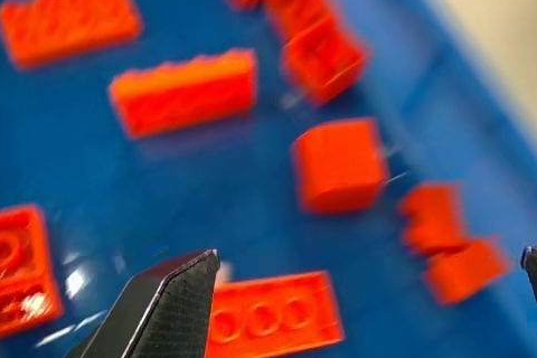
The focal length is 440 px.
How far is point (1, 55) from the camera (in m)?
0.217
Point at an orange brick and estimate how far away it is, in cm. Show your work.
Pixel: (167, 97)
Edges: (114, 108), (257, 78)
Apparent size = √((257 − 114)² + (108 − 78)²) = 146 px
True size ≈ 6.6 cm
Depth = focal length × true size ÷ apparent size = 440 × 6.6 ÷ 146 = 19.9 cm
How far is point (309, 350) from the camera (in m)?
0.187
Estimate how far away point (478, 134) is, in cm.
23.6
